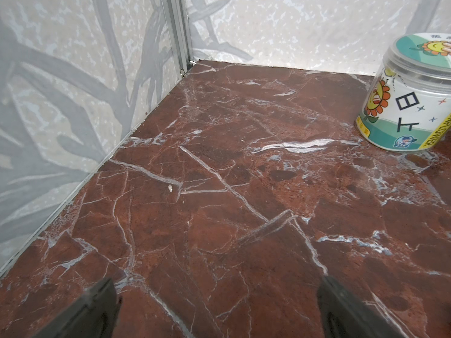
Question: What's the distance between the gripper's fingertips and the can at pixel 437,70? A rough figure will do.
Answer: roughly 24cm

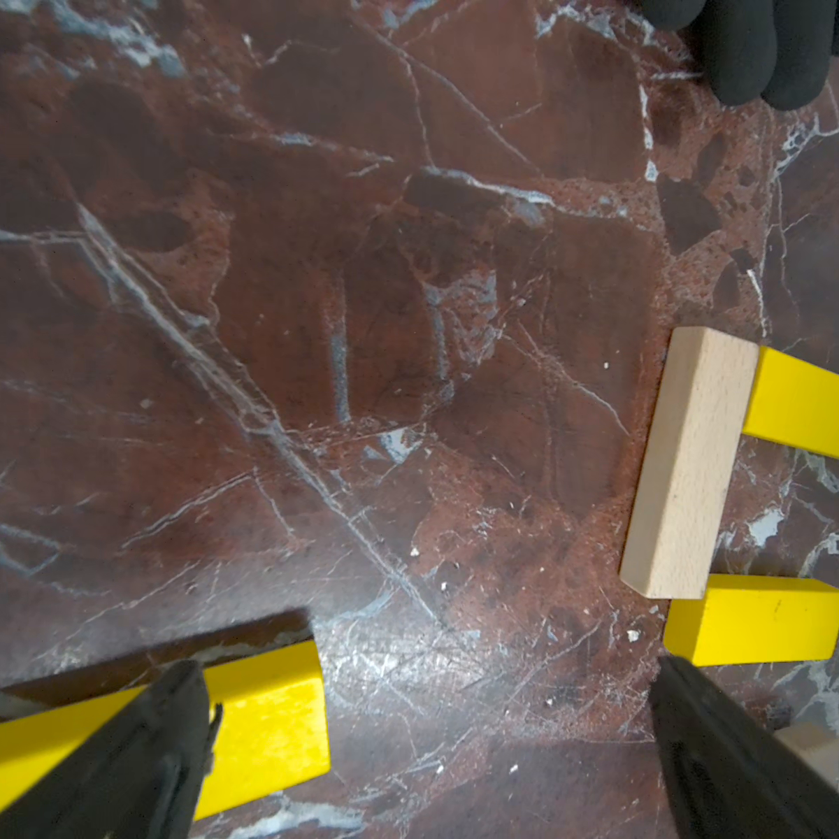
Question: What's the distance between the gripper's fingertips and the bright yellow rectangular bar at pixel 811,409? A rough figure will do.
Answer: roughly 18cm

